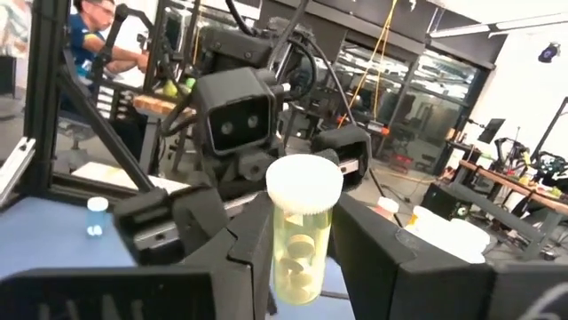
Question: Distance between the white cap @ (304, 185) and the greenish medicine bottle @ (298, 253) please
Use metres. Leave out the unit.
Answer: 0.03

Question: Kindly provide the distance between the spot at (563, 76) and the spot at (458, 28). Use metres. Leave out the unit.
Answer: 1.59

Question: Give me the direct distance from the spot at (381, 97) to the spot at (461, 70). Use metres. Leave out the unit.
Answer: 1.38

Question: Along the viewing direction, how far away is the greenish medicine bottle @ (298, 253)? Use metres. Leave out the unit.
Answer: 0.11

